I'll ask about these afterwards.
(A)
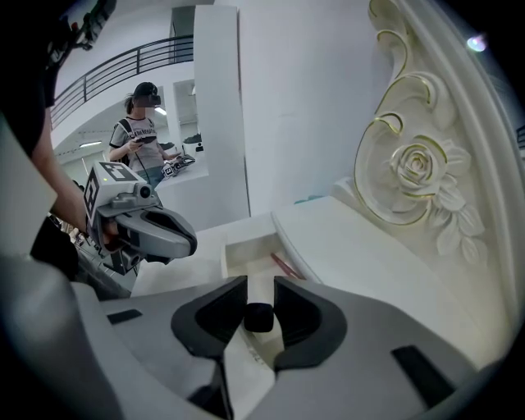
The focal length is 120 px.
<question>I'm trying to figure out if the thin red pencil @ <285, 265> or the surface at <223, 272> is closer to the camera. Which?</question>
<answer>the surface at <223, 272></answer>
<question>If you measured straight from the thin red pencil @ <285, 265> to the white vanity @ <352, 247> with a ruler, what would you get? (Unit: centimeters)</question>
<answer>10.9 cm</answer>
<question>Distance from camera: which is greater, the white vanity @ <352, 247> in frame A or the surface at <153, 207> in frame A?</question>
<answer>the surface at <153, 207> in frame A</answer>
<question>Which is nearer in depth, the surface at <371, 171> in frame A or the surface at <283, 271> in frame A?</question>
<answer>the surface at <371, 171> in frame A</answer>
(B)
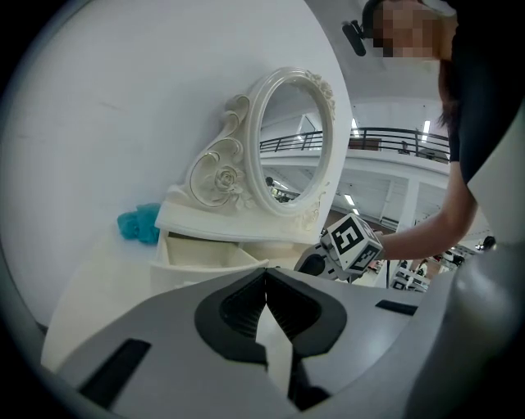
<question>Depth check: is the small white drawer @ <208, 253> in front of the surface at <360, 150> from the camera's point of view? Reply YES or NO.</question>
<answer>YES</answer>
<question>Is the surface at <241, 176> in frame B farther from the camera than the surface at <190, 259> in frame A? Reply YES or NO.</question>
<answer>YES</answer>
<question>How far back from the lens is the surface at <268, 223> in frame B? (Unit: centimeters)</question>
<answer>45.6 cm</answer>
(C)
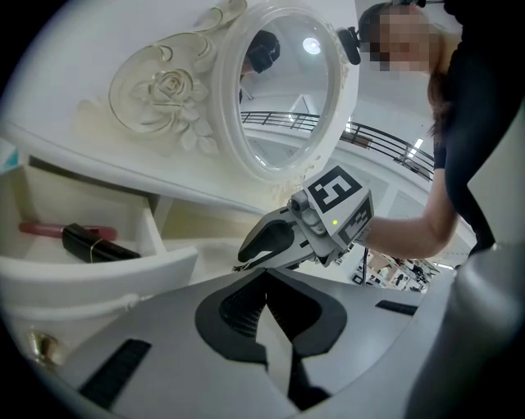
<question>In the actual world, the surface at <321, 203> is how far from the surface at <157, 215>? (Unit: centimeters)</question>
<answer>19.0 cm</answer>
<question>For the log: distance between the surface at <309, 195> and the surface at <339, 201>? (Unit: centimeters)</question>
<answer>4.3 cm</answer>
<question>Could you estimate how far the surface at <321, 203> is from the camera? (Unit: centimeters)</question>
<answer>13.7 cm</answer>
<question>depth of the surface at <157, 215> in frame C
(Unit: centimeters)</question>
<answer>11.6 cm</answer>
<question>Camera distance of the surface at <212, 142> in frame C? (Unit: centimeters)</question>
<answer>20.9 cm</answer>
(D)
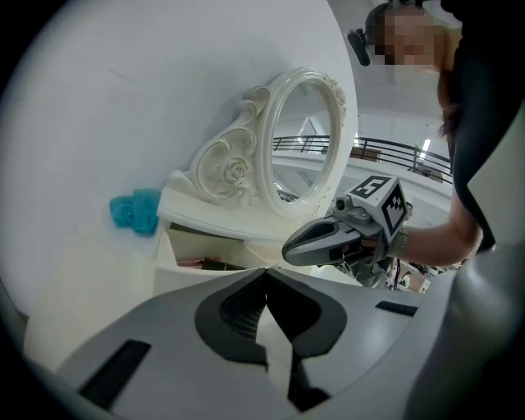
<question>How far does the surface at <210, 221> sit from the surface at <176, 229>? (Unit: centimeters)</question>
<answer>5.2 cm</answer>
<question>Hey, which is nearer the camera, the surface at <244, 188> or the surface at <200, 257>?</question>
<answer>the surface at <200, 257></answer>
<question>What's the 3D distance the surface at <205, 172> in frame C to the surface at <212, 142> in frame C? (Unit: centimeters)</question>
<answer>5.9 cm</answer>
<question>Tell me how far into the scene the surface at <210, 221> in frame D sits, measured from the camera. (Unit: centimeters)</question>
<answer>17.2 cm</answer>
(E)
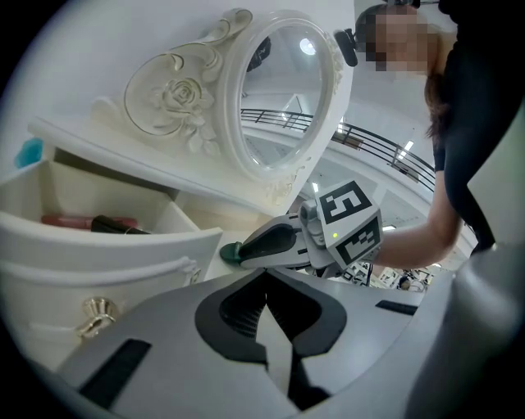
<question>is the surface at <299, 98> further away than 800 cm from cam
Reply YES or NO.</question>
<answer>NO</answer>
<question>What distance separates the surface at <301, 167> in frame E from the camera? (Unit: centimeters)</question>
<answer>57.2 cm</answer>
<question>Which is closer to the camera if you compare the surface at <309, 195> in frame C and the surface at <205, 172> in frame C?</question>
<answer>the surface at <309, 195> in frame C</answer>
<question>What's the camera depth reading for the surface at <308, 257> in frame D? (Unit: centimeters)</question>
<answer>14.7 cm</answer>
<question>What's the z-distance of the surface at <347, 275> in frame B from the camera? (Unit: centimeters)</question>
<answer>18.1 cm</answer>
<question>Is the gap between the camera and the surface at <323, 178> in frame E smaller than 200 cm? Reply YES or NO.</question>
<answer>NO</answer>
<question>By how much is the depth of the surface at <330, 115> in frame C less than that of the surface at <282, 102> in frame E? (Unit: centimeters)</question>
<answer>327.8 cm</answer>
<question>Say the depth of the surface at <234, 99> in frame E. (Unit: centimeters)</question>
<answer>19.1 cm</answer>
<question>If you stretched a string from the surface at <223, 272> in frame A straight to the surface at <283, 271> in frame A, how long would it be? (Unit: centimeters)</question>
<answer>10.5 cm</answer>
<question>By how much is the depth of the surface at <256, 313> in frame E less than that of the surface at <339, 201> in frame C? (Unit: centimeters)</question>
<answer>3.4 cm</answer>
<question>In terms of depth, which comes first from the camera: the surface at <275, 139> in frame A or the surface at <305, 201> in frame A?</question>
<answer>the surface at <305, 201> in frame A</answer>
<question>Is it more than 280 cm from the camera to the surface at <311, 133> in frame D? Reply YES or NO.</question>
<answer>YES</answer>
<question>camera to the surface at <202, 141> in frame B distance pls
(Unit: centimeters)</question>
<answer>28.2 cm</answer>
